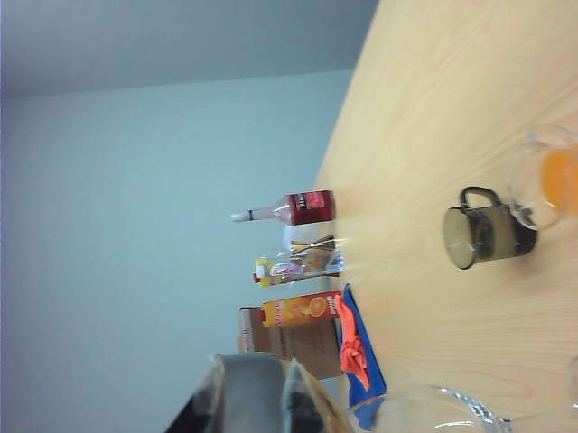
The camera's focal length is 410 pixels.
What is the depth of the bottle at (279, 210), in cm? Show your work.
Real size ≈ 28.9 cm
Edges: (231, 217), (333, 204)
Apparent size = √((333 − 231)² + (217 − 204)²) = 103 px
Depth = focal length × real size ÷ apparent size = 410 × 28.9 ÷ 103 = 115.0 cm
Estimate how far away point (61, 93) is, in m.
2.571
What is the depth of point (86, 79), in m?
2.504
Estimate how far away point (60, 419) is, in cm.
203.2
